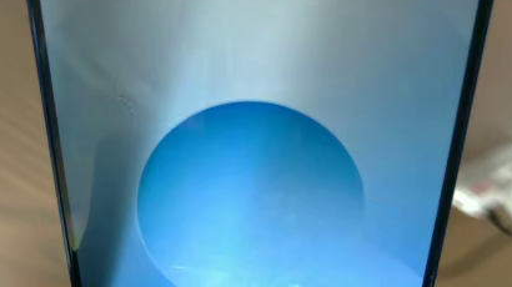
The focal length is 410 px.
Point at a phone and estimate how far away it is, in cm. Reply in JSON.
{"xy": [259, 80], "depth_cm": 7.1}
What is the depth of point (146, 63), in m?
0.07
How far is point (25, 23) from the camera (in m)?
0.15
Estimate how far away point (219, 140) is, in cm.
7.5
